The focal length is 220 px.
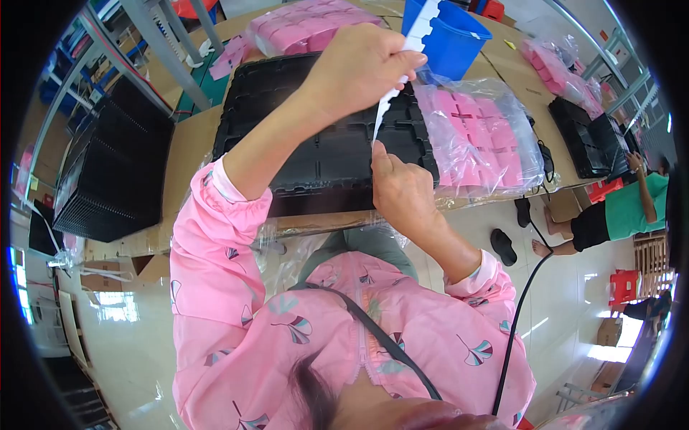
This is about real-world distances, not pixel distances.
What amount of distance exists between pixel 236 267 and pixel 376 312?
17.8cm

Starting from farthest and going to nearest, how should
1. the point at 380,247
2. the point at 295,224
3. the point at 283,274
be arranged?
the point at 283,274 → the point at 380,247 → the point at 295,224

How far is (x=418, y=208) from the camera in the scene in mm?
228

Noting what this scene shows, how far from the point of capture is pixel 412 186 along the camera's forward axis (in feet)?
0.737

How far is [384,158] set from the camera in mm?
236

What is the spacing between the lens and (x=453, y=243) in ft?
0.803

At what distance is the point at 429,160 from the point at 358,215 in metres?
0.178

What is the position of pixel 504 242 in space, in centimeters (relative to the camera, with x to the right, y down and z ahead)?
(97.7, 16.0, 110.8)

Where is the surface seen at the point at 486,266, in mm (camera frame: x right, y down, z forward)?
(196, 69, 259)

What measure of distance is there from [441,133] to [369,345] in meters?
0.411

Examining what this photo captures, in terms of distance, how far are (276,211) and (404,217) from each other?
28.7 centimetres

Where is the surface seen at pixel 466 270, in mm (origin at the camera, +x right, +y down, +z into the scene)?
(162, 73, 261)

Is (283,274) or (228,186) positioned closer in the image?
(228,186)

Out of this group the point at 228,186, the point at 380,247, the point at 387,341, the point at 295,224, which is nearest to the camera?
the point at 228,186

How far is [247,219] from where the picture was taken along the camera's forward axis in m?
0.203

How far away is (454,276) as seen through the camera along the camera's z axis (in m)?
0.278

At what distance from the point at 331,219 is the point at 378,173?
221 millimetres

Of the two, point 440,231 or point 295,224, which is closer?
point 440,231

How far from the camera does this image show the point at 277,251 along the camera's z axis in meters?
1.129

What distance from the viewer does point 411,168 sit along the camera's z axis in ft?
0.758

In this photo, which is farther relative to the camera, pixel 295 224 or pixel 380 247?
pixel 380 247

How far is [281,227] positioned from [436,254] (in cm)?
30.0

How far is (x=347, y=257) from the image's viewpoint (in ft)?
1.587
